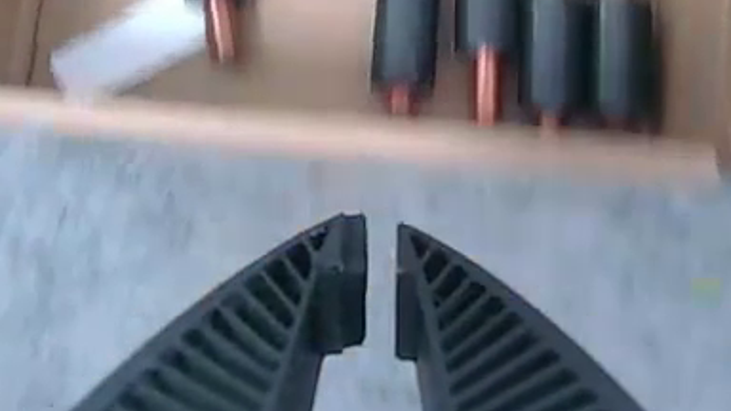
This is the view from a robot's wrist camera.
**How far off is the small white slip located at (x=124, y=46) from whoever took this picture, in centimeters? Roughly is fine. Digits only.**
25

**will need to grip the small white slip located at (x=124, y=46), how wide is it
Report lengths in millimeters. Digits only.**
21

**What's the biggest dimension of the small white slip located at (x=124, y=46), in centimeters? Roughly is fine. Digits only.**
5

